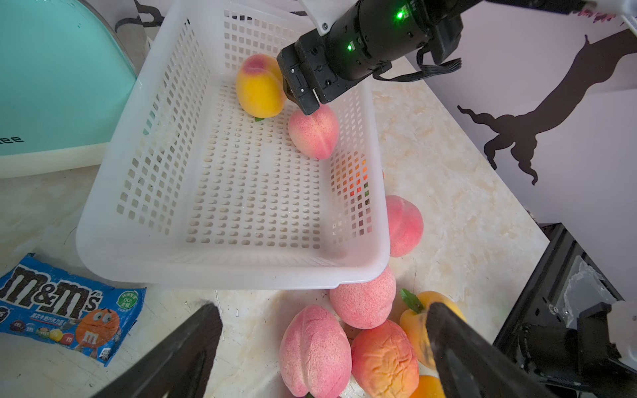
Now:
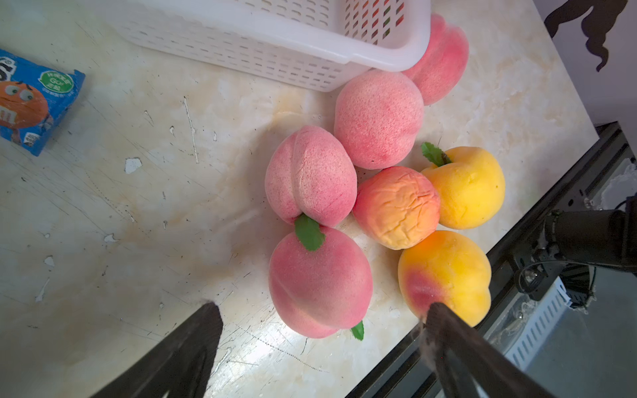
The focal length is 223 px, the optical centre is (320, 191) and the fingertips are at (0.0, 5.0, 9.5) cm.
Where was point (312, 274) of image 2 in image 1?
out of view
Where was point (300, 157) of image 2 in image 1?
[307, 349]
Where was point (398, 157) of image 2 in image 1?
[380, 322]
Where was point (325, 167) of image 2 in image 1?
[326, 358]
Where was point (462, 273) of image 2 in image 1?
out of view
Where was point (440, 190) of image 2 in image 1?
[417, 343]
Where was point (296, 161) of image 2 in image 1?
[304, 351]
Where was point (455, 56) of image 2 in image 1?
[413, 231]
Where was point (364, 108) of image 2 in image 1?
[351, 293]
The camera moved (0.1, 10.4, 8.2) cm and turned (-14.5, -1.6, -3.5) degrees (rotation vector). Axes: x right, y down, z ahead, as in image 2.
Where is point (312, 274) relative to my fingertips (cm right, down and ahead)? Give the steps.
Match in image 1: out of view, so can't triangulate
Depth ≈ 14.0 cm
Right of the camera ≈ -0.5 cm
Down from the camera ≈ 4.9 cm
From the fingertips = (right, down, depth) - fingertips = (-0.5, 4.9, 14.0) - (0.0, 5.0, 9.5) = (-0.5, -0.1, 4.5) cm
Between the fingers? no
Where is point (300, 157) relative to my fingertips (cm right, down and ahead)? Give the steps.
Match in image 1: (307, 349)
Lens distortion: small, but non-square pixels can throw off triangulation
Depth ≈ 15.7 cm
Right of the camera = (x - centre x) · depth / focal length = (300 - 320) · 15.7 / 223 = -1.4 cm
Down from the camera = (y - centre y) · depth / focal length = (157 - 191) · 15.7 / 223 = -2.4 cm
From the fingertips = (right, down, depth) - fingertips = (-1.4, -2.4, 15.7) - (0.0, 5.0, 9.5) = (-1.4, -7.4, 6.2) cm
Between the fingers? no
